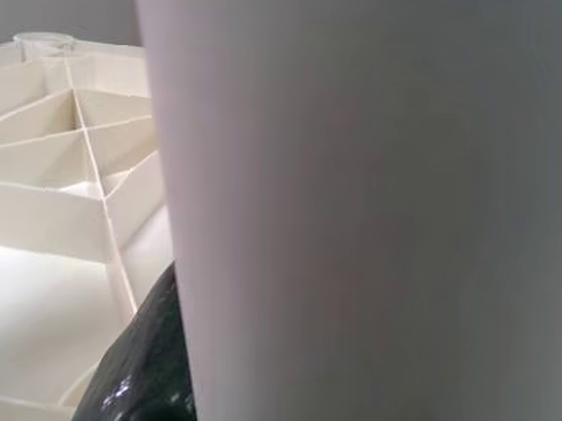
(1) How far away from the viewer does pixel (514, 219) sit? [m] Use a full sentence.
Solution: In camera coordinates, pixel (514, 219) has a depth of 0.050 m.
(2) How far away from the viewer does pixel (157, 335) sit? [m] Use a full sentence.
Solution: In camera coordinates, pixel (157, 335) has a depth of 0.064 m.
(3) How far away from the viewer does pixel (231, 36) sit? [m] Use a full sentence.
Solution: In camera coordinates, pixel (231, 36) has a depth of 0.048 m.
